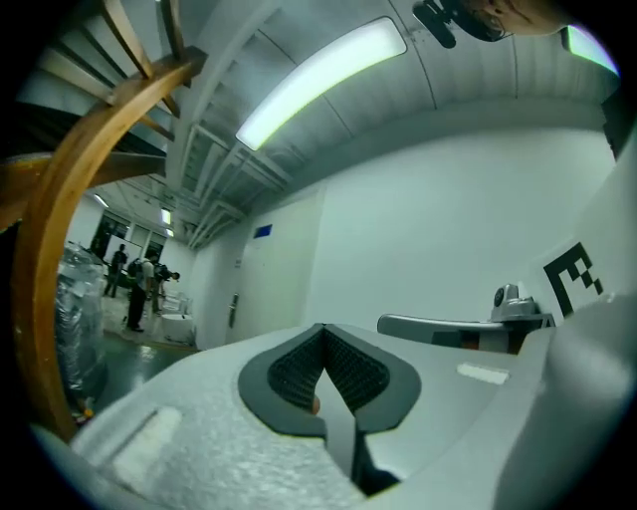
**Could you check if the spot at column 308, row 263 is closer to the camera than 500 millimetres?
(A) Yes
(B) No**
B

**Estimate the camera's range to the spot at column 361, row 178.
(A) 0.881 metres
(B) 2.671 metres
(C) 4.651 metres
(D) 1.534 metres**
A

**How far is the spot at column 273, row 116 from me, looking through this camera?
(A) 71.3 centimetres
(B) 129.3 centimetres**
A

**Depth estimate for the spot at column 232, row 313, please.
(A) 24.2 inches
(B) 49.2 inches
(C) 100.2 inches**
B

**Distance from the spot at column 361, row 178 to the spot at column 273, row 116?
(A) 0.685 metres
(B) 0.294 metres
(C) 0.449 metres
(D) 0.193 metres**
A

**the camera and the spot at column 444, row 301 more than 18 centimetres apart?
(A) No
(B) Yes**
B

